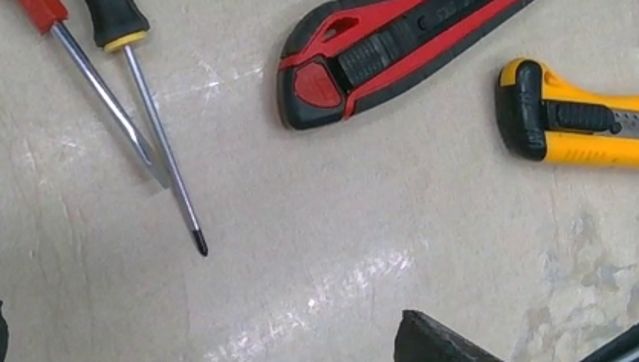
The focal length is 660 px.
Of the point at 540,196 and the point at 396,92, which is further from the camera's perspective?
the point at 540,196

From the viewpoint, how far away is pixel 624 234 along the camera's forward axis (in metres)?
0.30

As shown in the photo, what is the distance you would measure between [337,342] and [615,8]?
19.2 centimetres

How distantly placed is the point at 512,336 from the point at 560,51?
0.12 m

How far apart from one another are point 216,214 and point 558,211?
149 millimetres

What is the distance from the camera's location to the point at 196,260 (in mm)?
223

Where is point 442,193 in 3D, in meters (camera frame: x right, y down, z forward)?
(0.047, 0.005, 0.265)

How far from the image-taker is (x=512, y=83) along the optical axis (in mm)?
266

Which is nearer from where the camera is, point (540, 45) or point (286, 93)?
point (286, 93)

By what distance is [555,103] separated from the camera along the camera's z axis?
0.874ft

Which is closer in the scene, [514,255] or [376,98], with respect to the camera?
[376,98]

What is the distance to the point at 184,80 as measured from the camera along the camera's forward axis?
0.22m

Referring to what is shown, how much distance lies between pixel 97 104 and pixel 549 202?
0.19m

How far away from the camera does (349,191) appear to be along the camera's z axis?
24.8 cm

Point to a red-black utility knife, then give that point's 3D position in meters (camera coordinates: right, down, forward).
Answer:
[434,11], at (0.041, -0.062, 0.252)

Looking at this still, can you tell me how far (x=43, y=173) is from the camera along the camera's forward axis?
20.2 cm

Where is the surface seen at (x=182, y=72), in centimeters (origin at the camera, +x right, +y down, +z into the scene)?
(-4.7, -3.7, 22.4)

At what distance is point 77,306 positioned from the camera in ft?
0.67
